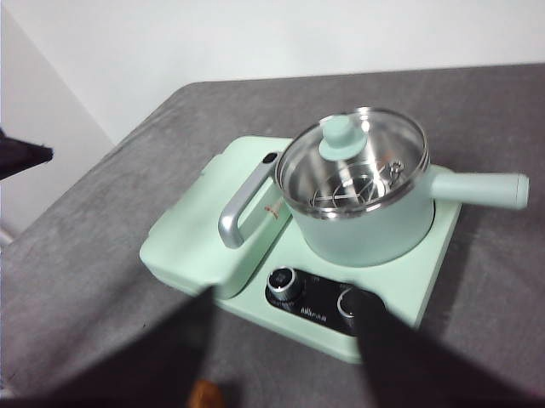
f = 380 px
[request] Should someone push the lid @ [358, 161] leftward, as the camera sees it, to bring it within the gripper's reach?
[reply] Yes
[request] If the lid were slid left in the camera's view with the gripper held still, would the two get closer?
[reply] Yes
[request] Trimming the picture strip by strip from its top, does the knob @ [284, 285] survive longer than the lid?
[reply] Yes
